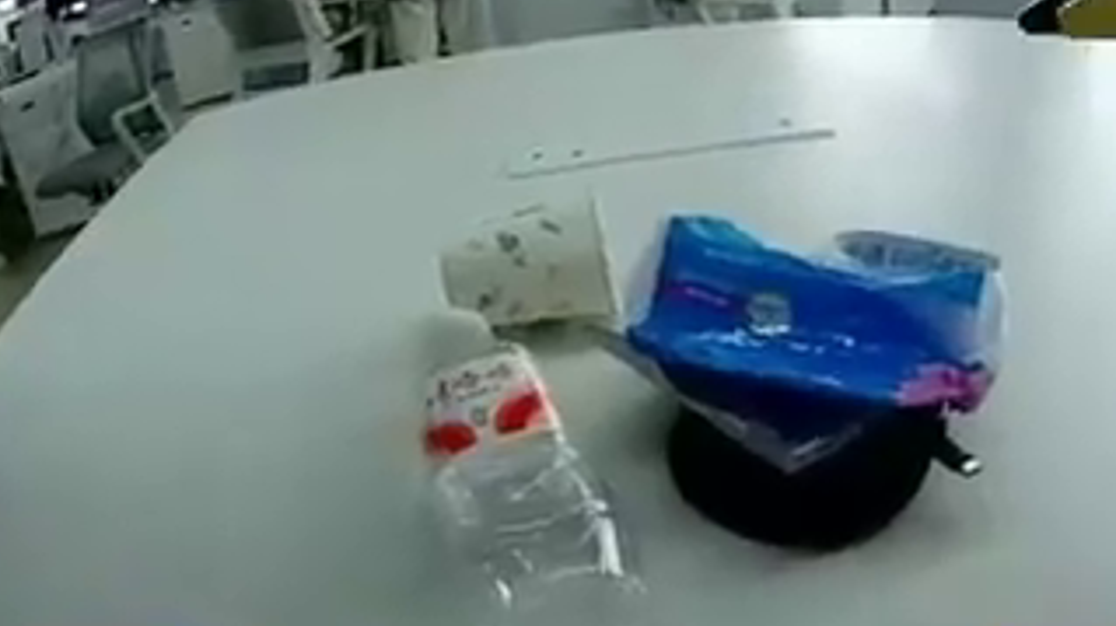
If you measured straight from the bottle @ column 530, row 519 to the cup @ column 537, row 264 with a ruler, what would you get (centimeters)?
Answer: Roughly 16.5 centimeters.
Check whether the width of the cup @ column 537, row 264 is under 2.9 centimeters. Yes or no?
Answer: No
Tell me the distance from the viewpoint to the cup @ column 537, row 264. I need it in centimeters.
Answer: About 35.1 centimeters.
